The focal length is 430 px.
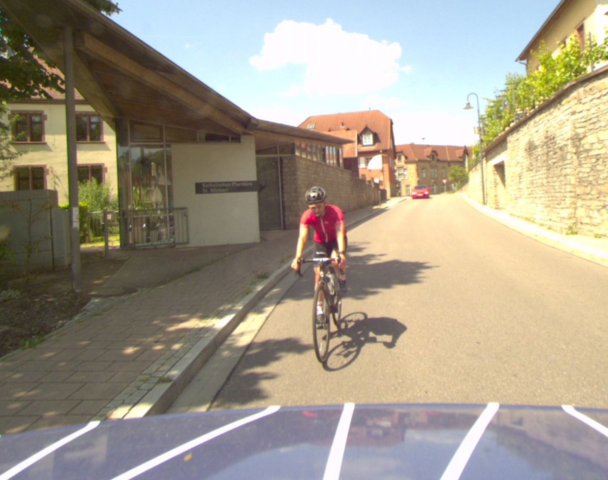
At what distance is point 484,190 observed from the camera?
25903mm

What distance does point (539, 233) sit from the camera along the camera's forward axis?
12245 millimetres

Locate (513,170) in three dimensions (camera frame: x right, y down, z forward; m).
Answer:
(8.89, -2.90, 16.84)

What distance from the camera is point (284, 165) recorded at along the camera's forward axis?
15963 mm

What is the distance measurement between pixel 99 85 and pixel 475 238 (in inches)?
416

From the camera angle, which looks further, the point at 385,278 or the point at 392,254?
the point at 392,254

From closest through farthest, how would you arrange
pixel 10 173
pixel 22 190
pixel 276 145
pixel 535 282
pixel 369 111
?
pixel 535 282
pixel 276 145
pixel 10 173
pixel 22 190
pixel 369 111

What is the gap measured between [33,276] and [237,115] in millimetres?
5396

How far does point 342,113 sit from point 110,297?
172 ft

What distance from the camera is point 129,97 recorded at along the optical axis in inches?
375

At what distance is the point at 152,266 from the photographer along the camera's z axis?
972 cm

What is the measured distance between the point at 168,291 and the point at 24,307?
74.3 inches

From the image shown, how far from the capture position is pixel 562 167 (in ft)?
35.7

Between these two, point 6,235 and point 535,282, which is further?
point 6,235

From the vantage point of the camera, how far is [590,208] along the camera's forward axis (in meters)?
9.76

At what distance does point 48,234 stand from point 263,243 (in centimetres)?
563

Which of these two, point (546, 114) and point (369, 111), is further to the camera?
point (369, 111)

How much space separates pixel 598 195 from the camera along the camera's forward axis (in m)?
9.41

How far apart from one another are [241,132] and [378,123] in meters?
43.7

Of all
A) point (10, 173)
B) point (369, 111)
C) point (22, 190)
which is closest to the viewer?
point (10, 173)

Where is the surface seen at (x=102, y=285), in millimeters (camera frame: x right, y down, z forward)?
(-3454, 754, 8008)

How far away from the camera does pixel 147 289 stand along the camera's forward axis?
7.58 meters

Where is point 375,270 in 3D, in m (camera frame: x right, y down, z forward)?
(1.51, 0.60, 8.68)
